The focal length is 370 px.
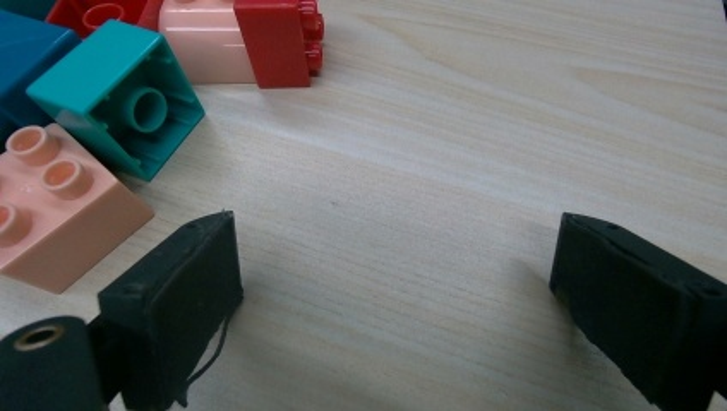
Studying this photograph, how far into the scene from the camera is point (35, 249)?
0.088 meters

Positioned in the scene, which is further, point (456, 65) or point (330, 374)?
point (456, 65)

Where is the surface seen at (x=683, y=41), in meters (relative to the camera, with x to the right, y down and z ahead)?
(0.128, -0.065, 0.148)

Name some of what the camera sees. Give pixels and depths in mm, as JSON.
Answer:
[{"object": "pink brick", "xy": [60, 206], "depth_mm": 92}, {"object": "teal brick", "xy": [119, 98], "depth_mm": 101}, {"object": "red brick", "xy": [273, 38], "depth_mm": 118}]

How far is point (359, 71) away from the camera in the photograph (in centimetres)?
14.1

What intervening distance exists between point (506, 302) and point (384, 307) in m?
0.033

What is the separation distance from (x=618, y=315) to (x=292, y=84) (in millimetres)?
119

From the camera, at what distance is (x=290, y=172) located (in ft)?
0.393

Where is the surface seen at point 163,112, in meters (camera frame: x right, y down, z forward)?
(-0.062, -0.029, 0.115)

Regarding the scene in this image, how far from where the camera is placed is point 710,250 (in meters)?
0.106

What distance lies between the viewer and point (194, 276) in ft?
0.223

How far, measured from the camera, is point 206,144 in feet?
0.410

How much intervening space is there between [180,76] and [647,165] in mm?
150

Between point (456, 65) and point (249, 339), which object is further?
point (456, 65)

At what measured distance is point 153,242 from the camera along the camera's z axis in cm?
10.8

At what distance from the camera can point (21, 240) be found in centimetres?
8.7
